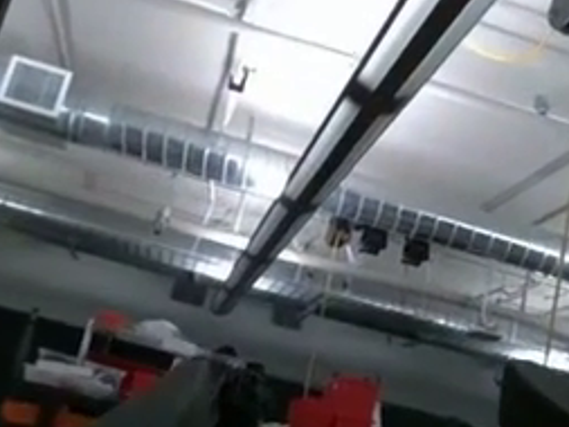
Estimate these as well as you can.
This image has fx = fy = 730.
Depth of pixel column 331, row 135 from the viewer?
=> about 262 cm
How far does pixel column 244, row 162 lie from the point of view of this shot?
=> about 389 cm
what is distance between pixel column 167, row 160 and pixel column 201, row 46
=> about 77 cm
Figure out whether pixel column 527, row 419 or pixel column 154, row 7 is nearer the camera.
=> pixel column 527, row 419
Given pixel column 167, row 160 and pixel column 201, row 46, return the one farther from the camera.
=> pixel column 167, row 160
